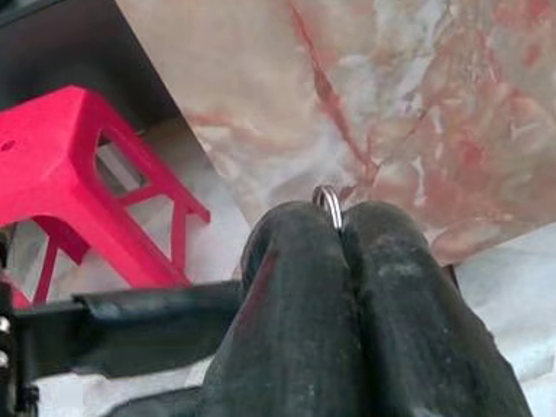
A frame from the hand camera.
(1) How far does the spot at pixel <368, 90> lie from the point of view of this shot?
Solution: Roughly 59 cm.
(2) When you look at this picture and think about how far things are from the camera, which would you say is nearer, the spot at pixel <342, 152> or the spot at pixel <39, 358>?
Solution: The spot at pixel <39, 358>.
(3) How far does the camera sit from the spot at pixel <235, 129>?
Solution: Roughly 60 cm.
(4) At what distance from the camera does the spot at pixel <6, 345> appear?
Solution: Roughly 12 cm.
(5) How far is the spot at pixel <494, 225> from where the picture was taken?
Solution: Roughly 74 cm.
(6) Measure the spot at pixel <62, 103> to the spot at pixel <6, 345>, straight line.
Solution: Roughly 99 cm.
